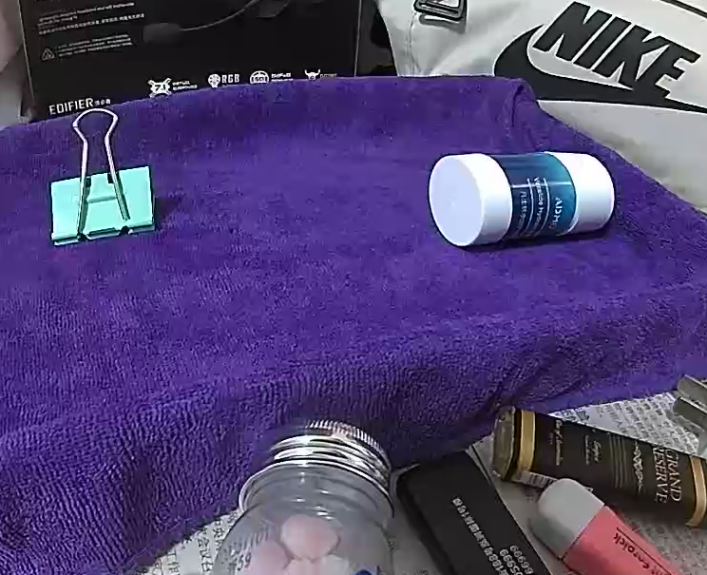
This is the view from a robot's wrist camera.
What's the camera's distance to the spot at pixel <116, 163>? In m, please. 0.255
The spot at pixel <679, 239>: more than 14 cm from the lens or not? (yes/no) yes
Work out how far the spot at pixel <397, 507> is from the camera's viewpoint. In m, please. 0.132
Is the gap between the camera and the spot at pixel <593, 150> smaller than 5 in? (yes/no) no
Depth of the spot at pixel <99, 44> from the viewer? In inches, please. 12.2
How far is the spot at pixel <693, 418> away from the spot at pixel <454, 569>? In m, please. 0.099
